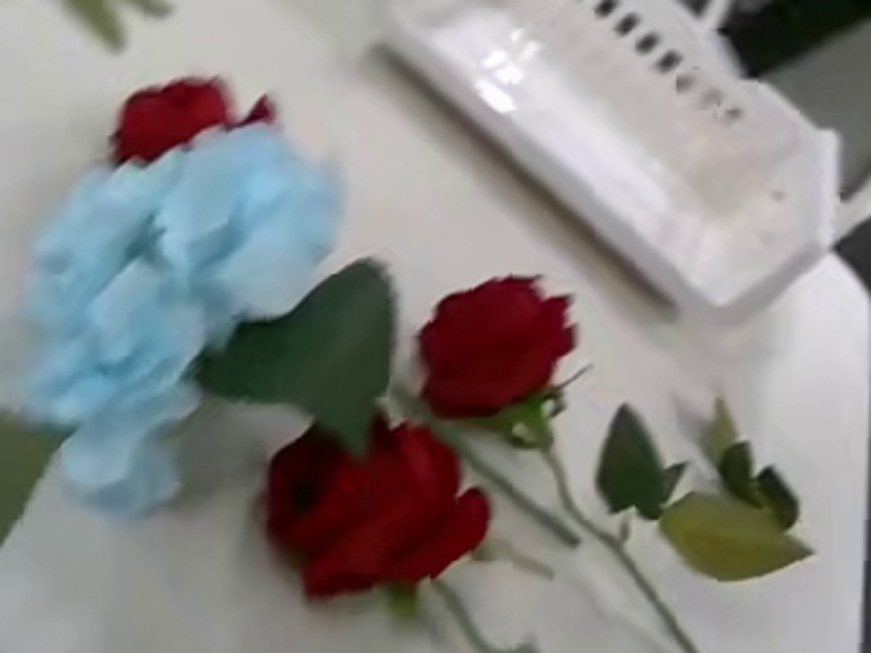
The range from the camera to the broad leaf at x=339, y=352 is 14.1 inches.
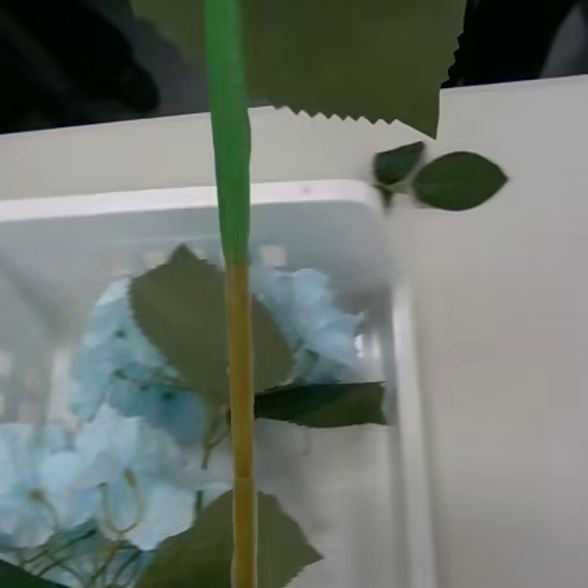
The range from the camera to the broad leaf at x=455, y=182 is 16.5 inches.
